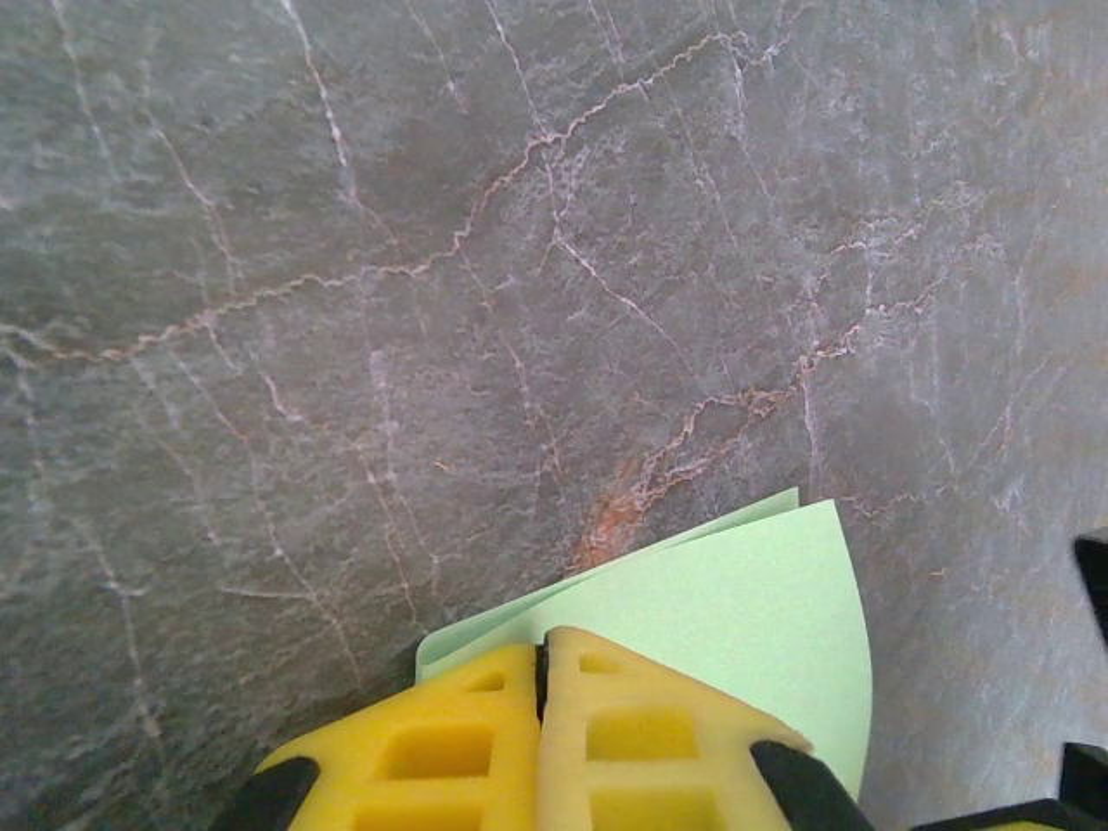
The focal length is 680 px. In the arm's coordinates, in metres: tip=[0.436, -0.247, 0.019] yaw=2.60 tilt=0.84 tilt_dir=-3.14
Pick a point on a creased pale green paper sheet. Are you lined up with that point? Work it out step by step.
Creased pale green paper sheet: at (748, 606)
Spot straight below the gripper: (537, 661)
Offset right in the picture ≈ 0.053 m
Offset up in the picture ≈ -0.004 m
Picture right, in the arm's axes = (cos(yaw), sin(yaw)) = (cos(2.60), sin(2.60)) = (-0.857, 0.516)
Picture up, in the arm's axes = (-sin(yaw), cos(yaw)) = (-0.516, -0.857)
Move = offset right * picture right + offset up * picture up = 0.053 * (-0.857, 0.516) + (-0.004) * (-0.516, -0.857) = (-0.043, 0.031) m
New position = tip + move = (0.436, -0.247) + (-0.043, 0.031) = (0.393, -0.216) m
Distance to move = sqrt((-0.043)^2 + 0.031^2) = 0.053 m
Lined up (within 0.02 m)? 0.053 >= 0.02, so no
